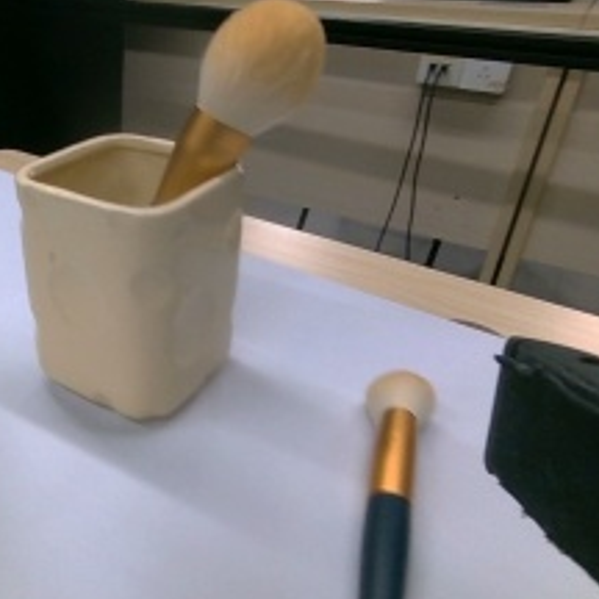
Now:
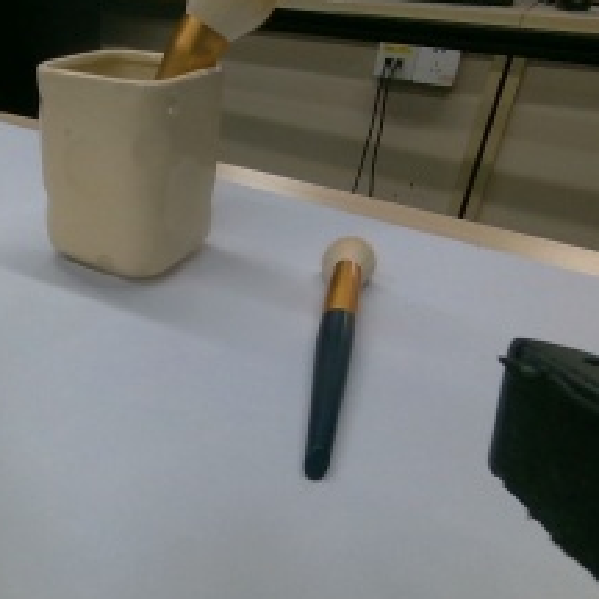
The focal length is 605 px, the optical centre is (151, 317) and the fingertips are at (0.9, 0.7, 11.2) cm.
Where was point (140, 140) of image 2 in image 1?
[137, 275]
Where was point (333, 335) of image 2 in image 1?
[385, 531]
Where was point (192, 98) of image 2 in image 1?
[203, 218]
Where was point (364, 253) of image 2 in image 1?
[419, 393]
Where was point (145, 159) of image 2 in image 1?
[145, 299]
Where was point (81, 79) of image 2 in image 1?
[66, 199]
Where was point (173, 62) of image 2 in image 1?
[181, 169]
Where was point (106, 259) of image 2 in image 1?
[104, 398]
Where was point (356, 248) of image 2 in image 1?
[409, 387]
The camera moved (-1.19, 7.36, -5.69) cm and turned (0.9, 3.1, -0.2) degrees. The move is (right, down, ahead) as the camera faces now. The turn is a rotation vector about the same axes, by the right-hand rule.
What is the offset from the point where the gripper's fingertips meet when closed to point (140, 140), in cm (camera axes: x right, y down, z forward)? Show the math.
In image 1: (137, 275)
Lens distortion: small
Without the rotation = (137, 275) rotated by (-0.9, -3.1, 0.2) degrees = (104, 284)
Parallax in y = 284 - 140 = 144 px
Pixels from centre = 284 - 317 = -33 px
Depth = (focal length * move down - pixels from centre * move ahead) / parallax = (605 * 7.36 - (-33) * (-5.69)) / 144 = (4452.8 - 187.77) / 144 = 4265.03 / 144 = 29.6 cm
Right of the camera = (x - centre x) * depth / focal length = (140 - 151) * 29.6 / 605 = -0.5 cm
Down from the camera = (y - centre y) * depth / focal length = (140 - 317) * 29.6 / 605 = -8.7 cm
From the fingertips = (right, down, depth) - fingertips = (-0.5, -8.7, 29.6) - (0.9, 0.7, 11.2) = (-1.4, -9.4, 18.4) cm
Between the fingers? no
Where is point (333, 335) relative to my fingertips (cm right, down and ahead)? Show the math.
In image 1: (385, 531)
Lens distortion: small
Without the rotation = (385, 531) rotated by (-0.9, -3.1, 0.2) degrees = (349, 538)
Parallax in y = 538 - 335 = 203 px
Pixels from centre = 538 - 317 = 221 px
Depth = (focal length * move down - pixels from centre * move ahead) / parallax = (605 * 7.36 - 221 * (-5.69)) / 203 = (4452.8 - (-1257.49)) / 203 = 5710.29 / 203 = 28.1 cm
Right of the camera = (x - centre x) * depth / focal length = (333 - 151) * 28.1 / 605 = 8.5 cm
Down from the camera = (y - centre y) * depth / focal length = (335 - 317) * 28.1 / 605 = 0.8 cm
From the fingertips = (right, down, depth) - fingertips = (8.5, 0.8, 28.1) - (0.9, 0.7, 11.2) = (7.6, 0.1, 16.9) cm
Between the fingers? no
